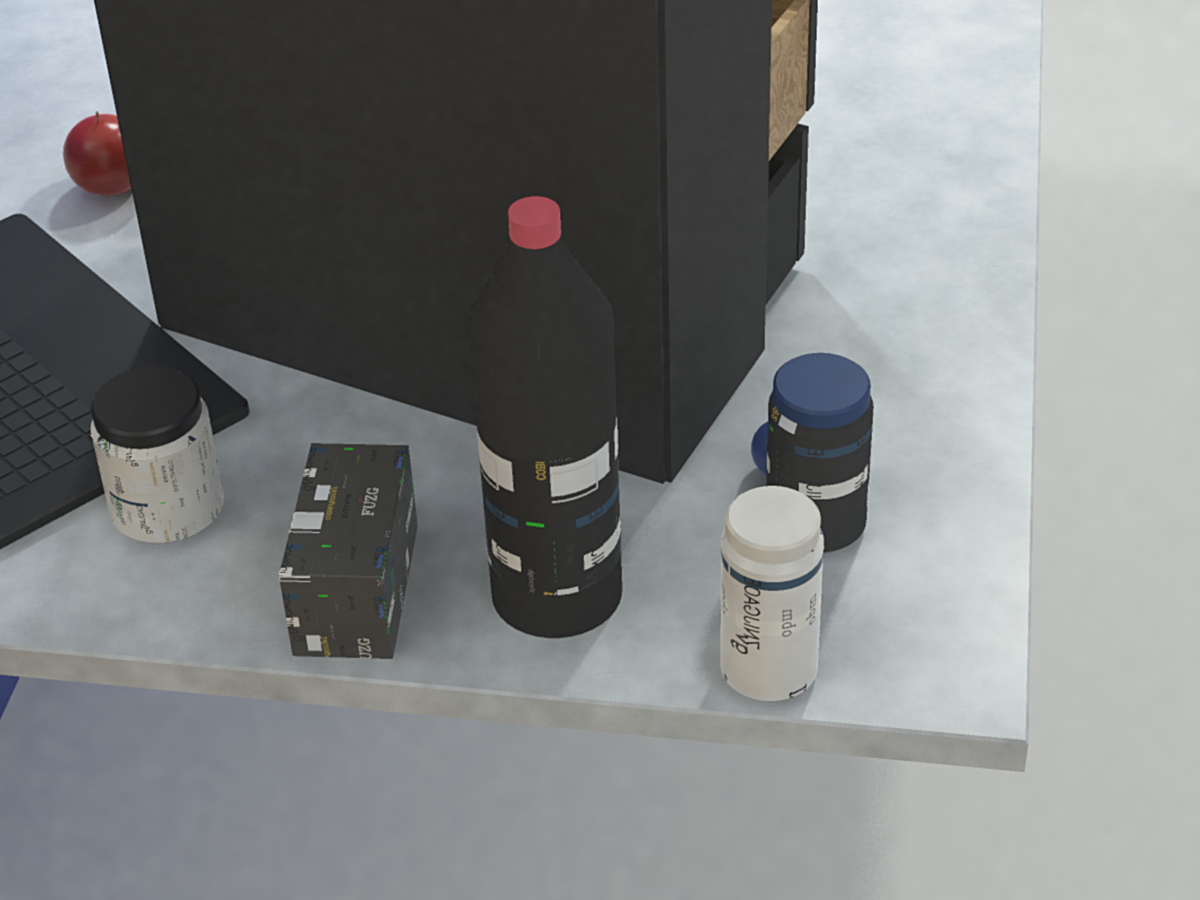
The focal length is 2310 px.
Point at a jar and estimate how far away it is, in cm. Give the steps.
Pixel: (771, 593)
Edges: (721, 593), (820, 593)
Apparent size = 820 - 721 = 99 px
True size ≈ 6.1 cm
Depth = focal length * true size / apparent size = 2310 * 6.1 / 99 = 142.3 cm
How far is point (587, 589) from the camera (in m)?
1.495
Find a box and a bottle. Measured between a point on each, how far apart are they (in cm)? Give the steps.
Box: pixel (349, 551), depth ≈ 147.5 cm
Bottle: pixel (547, 432), depth ≈ 139.8 cm
Offset across the image ≈ 14.9 cm
Depth offset = 147.5 - 139.8 = 7.7 cm
Total distance = sqrt(offset across the image^2 + depth offset^2) = sqrt(14.9^2 + 7.7^2) = 16.8 cm
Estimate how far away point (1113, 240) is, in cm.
331.9
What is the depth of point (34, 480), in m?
1.631
